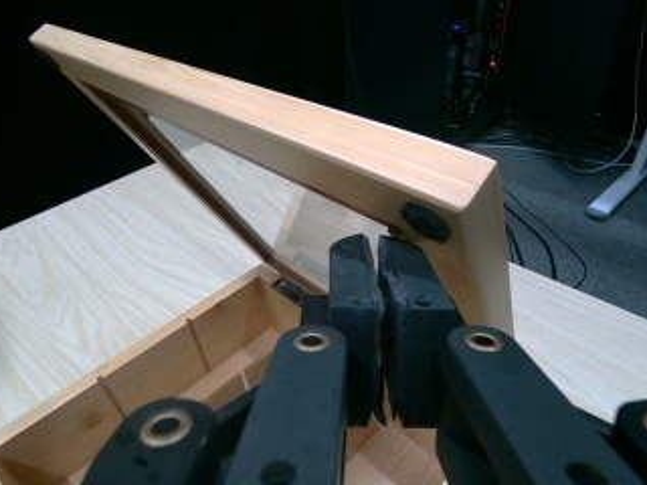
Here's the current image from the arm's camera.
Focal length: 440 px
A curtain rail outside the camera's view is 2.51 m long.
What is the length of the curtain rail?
The curtain rail is 2.51 m long.

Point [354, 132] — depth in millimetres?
92mm

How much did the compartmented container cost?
The photo can't show what it cost, so I can't tell.

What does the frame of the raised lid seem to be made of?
Light-coloured wood

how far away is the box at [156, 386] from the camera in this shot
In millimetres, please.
340mm

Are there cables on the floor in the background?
Yes, there are cables on the floor in the background.

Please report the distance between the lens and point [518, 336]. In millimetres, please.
391mm

